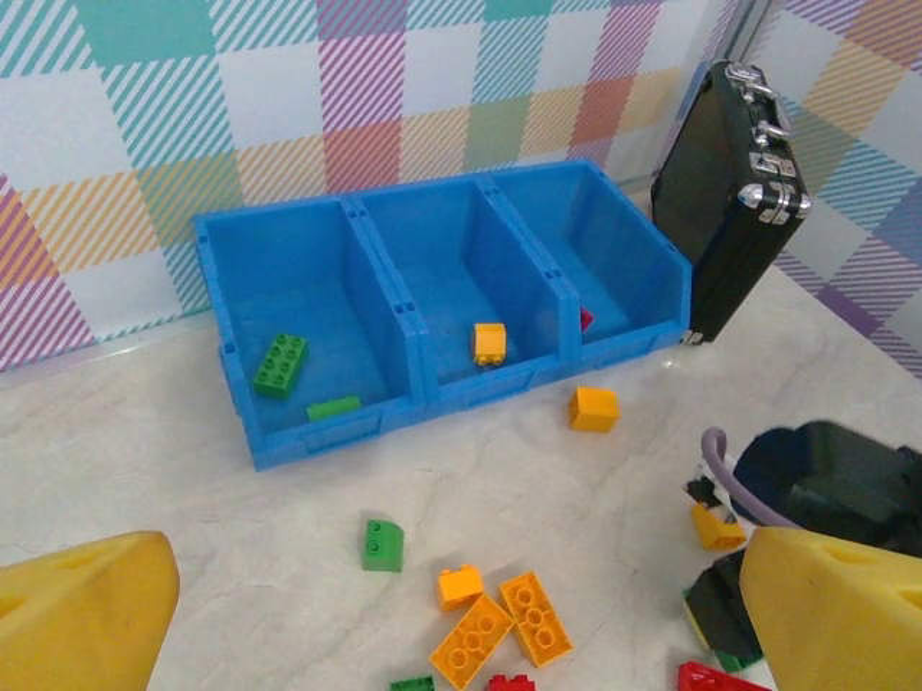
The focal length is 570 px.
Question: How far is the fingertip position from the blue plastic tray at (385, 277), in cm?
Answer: 43.7 centimeters

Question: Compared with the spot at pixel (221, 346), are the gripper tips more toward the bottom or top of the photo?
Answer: Bottom

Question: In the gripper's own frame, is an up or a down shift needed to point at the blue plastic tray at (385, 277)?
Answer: Down

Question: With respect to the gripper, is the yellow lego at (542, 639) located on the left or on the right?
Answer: Right

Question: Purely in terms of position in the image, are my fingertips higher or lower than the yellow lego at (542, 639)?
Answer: Higher

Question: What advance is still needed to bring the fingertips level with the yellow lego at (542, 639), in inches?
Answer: 8.6 inches

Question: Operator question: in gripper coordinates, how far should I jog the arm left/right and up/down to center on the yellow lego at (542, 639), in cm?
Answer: 6.8 centimeters right; 31.5 centimeters down

